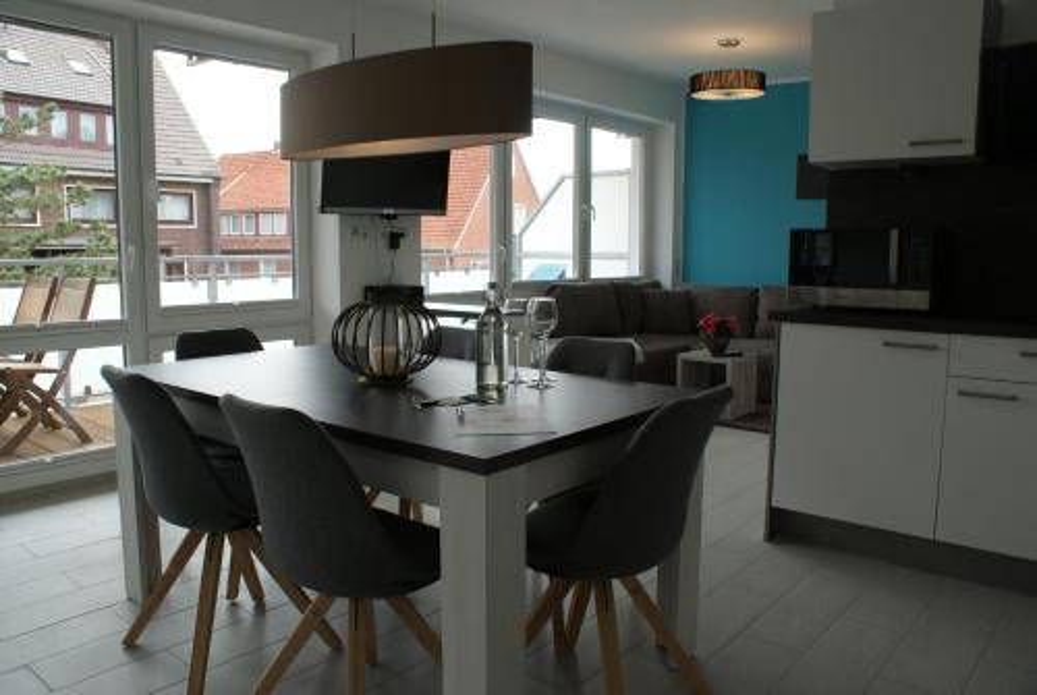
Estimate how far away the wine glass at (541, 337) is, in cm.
248.4
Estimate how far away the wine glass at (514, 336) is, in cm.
253.0
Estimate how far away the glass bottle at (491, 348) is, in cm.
235.4
